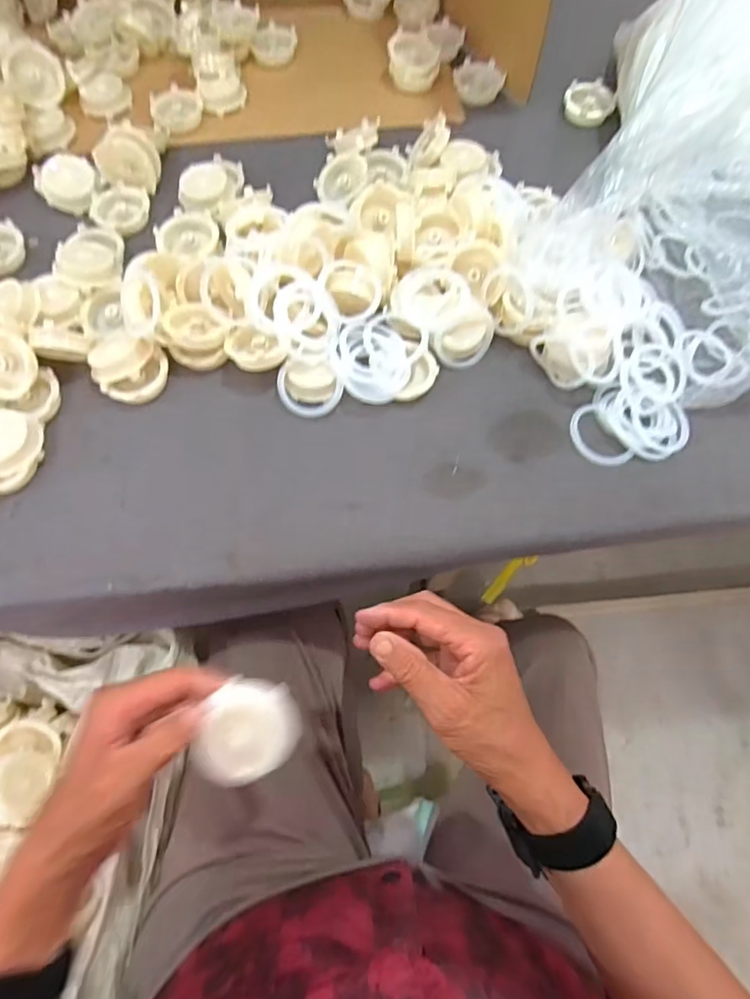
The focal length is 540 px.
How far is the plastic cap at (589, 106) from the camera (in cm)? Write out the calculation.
Edges: (562, 103), (616, 103)
Physical size ≈ 6.3 cm
Size in pixels = 616 - 562 = 54 px
Distance = focal length · physical size / size in pixels = 540 · 6.3 / 54 = 63.0 cm
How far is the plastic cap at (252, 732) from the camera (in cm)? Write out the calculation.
Edges: (195, 735), (301, 735)
Physical size ≈ 6.4 cm
Size in pixels = 301 - 195 = 106 px
Distance = focal length · physical size / size in pixels = 540 · 6.4 / 106 = 32.6 cm
